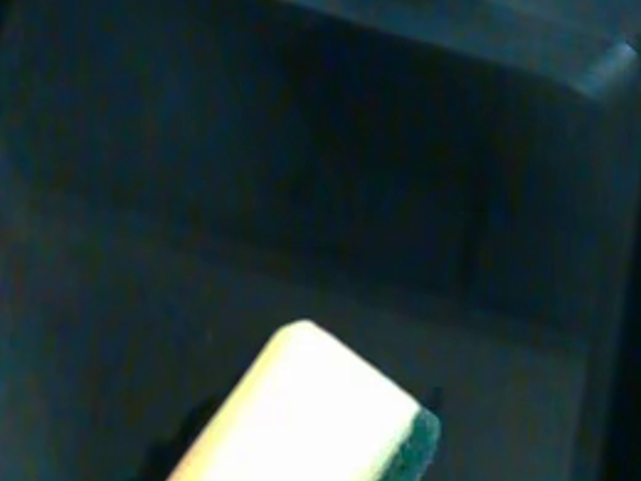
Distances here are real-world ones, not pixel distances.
**Question:** I'm wondering how far point x=260, y=3 is from point x=422, y=178. Tell me briefly.
**Answer:** Looks like 63mm.

**Question:** I'm wondering how far point x=573, y=35 is from point x=371, y=16. Tell me briefly.
**Answer:** Looks like 57mm.

**Question:** I'm wondering how far point x=304, y=102 is from point x=240, y=176. Tell me briefly.
**Answer:** Looks like 26mm.

**Question:** How much distance separates the camera from point x=573, y=35? Tell me briefly.
**Answer:** Looks like 224mm.

**Question:** Find the distance between point x=260, y=3 and the camera. Tell me briefly.
**Answer:** 218mm.

**Question:** Point x=371, y=16 is how far from the camera? Tell me briefly.
**Answer:** Roughly 221mm from the viewpoint.

**Question:** depth from camera for point x=304, y=102
Tell me briefly.
**Answer:** Close to 211mm.

